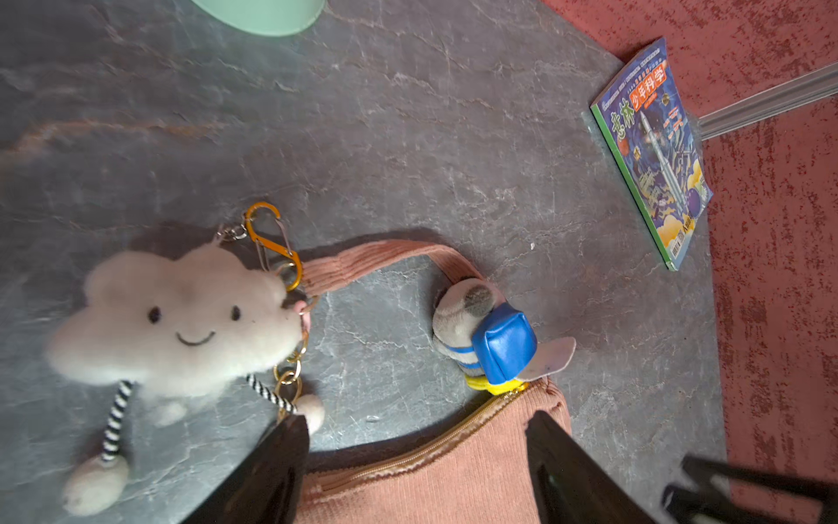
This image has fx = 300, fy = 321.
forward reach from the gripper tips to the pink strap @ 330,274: 4.3 in
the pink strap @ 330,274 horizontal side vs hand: left
